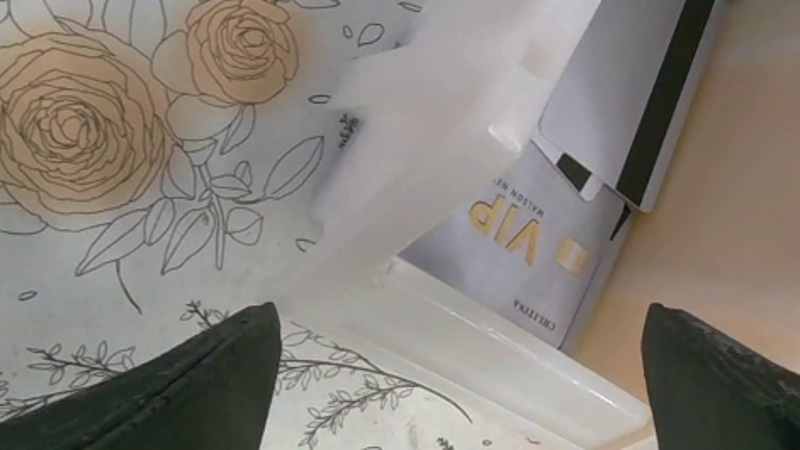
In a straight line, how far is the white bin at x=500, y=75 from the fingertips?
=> Roughly 5.3 centimetres
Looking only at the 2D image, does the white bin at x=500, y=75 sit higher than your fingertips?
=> Yes
